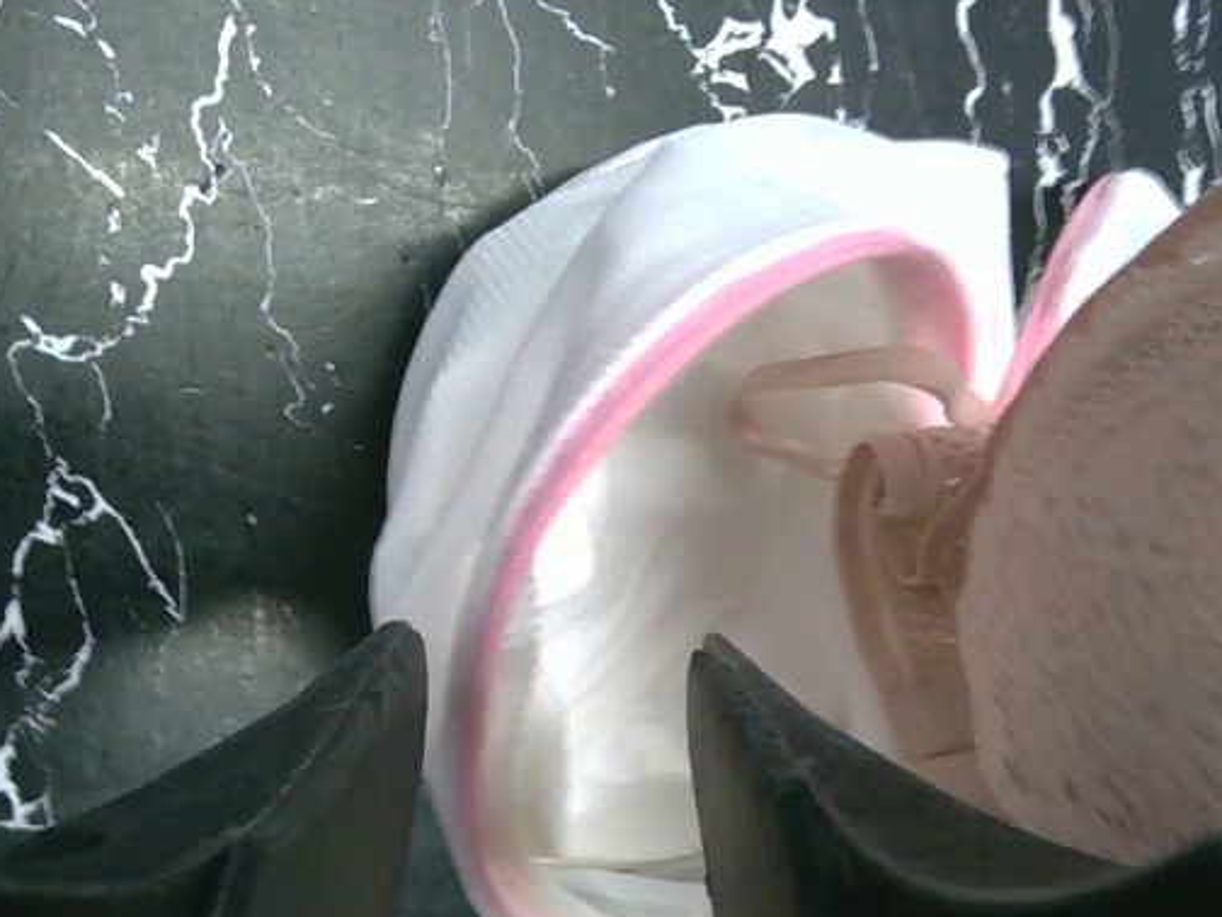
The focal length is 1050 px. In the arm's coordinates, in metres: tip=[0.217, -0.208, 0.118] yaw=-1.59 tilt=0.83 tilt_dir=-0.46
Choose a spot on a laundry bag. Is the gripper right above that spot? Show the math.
Laundry bag: at (597, 539)
Going straight down, the gripper lands at: (364, 543)
Gap right in the image: about 0.037 m
Gap up in the image: about 0.005 m
Image right, in the arm's axes = (cos(yaw), sin(yaw)) = (cos(-1.59), sin(-1.59)) = (-0.019, -1.000)
Image up, in the arm's axes = (-sin(yaw), cos(yaw)) = (1.000, -0.019)
Move = gap right * image right + gap up * image up = 0.037 * (-0.019, -1.000) + 0.005 * (1.000, -0.019) = (0.004, -0.037) m
Target = tip + move = (0.217, -0.208) + (0.004, -0.037) = (0.221, -0.245) m
Distance to move = sqrt(0.004^2 + (-0.037)^2) = 0.037 m
Lined up (within 0.02 m)? 0.037 >= 0.02, so no
